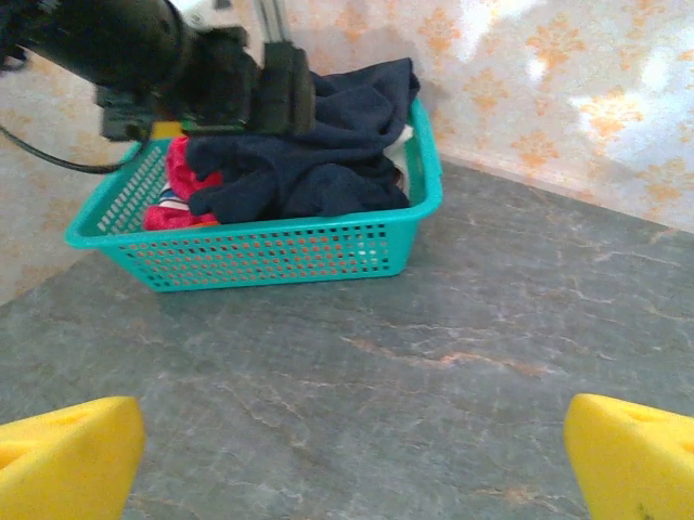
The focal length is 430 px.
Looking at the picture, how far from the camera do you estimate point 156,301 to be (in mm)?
461

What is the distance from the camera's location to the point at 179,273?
1.404ft

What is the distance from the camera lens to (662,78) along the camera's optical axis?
0.400m

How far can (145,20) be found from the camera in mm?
190

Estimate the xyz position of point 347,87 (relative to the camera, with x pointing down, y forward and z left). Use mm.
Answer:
(-188, 469, 4)

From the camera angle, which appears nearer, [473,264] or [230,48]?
[230,48]

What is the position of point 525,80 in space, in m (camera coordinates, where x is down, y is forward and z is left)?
(-0.202, 0.483, -0.200)

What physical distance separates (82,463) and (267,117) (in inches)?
9.23

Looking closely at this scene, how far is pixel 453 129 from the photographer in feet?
1.917

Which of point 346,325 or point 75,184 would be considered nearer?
point 346,325

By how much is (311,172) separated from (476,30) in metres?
0.298

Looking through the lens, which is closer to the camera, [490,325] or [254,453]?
[254,453]

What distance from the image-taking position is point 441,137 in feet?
1.981

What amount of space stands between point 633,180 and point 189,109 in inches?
18.24

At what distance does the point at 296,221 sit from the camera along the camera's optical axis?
0.355 m

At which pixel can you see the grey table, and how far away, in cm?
(488, 326), 38.2 cm

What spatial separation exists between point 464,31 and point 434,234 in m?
0.244

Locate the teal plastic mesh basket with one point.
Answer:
[272,255]

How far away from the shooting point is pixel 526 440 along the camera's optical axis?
30.4cm
